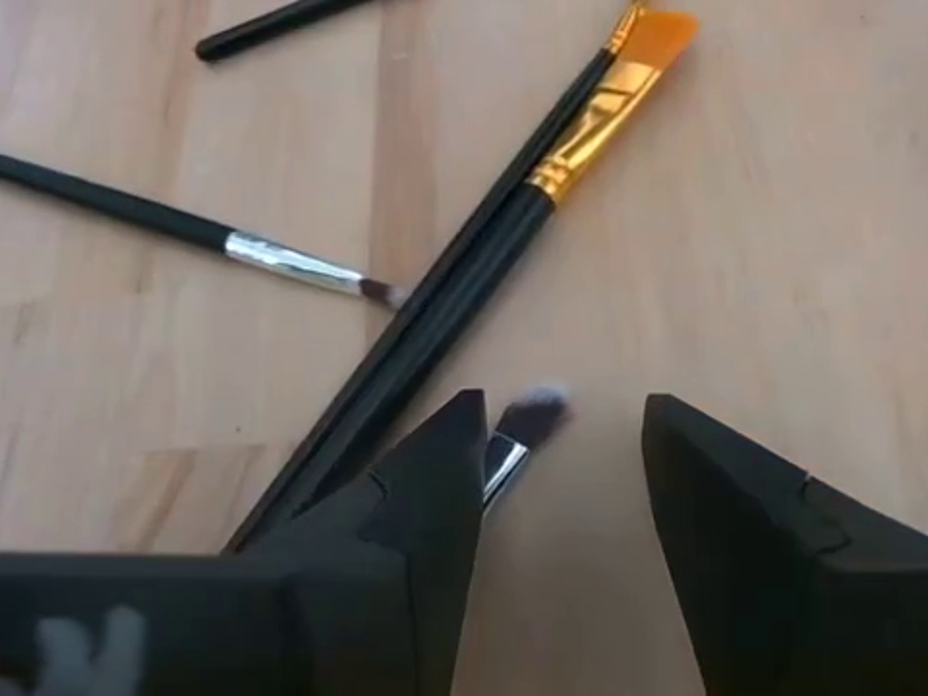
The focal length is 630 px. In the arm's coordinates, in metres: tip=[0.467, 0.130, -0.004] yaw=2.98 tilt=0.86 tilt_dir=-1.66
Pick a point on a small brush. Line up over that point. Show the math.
Small brush: pixel (505, 461)
Where the gripper would land: (575, 459)
Error right in the image ≈ -0.012 m
Error up in the image ≈ -0.001 m
Image right, in the arm's axes = (cos(yaw), sin(yaw)) = (cos(2.98), sin(2.98)) = (-0.987, 0.161)
Image up, in the arm's axes = (-sin(yaw), cos(yaw)) = (-0.161, -0.987)
Move = error right × image right + error up × image up = -0.012 × (-0.987, 0.161) + (-0.001) × (-0.161, -0.987) = (0.012, -0.001) m
Goal = tip + move = (0.467, 0.130) + (0.012, -0.001) = (0.479, 0.129) m
Distance to move = √(0.012² + (-0.001)²) = 0.012 m
Lined up before moving (within 0.02 m)? 0.012 < 0.02, so yes
